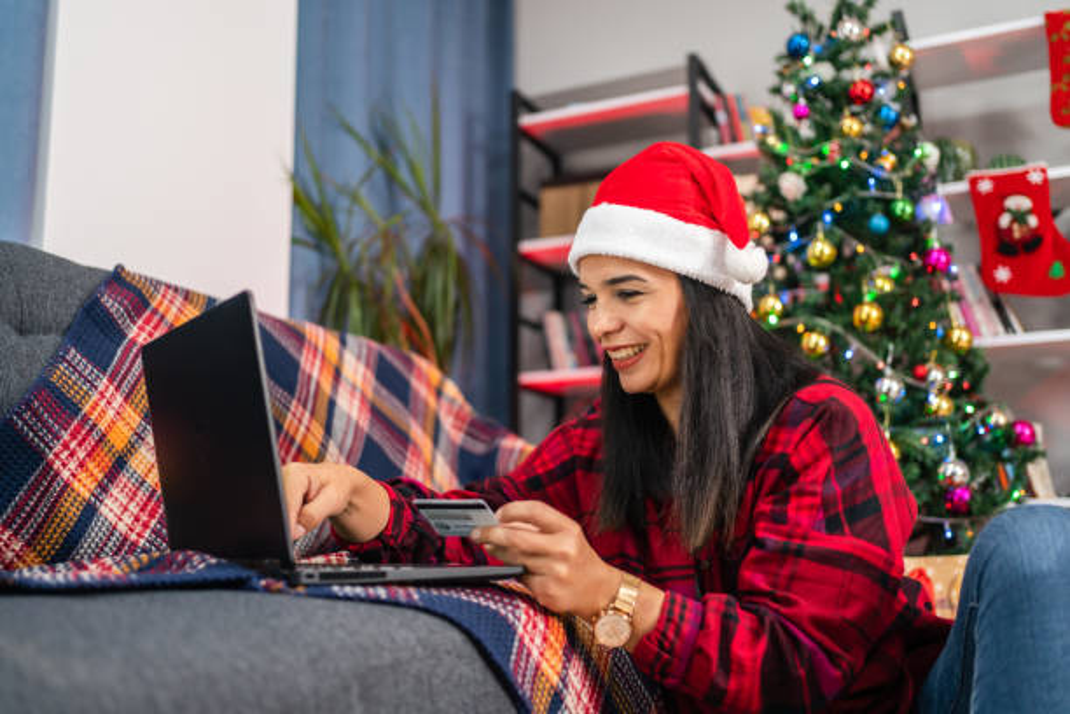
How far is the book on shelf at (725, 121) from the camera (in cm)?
317.6
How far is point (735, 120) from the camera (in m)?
3.17
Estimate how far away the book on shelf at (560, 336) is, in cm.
332.8
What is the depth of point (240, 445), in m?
0.79
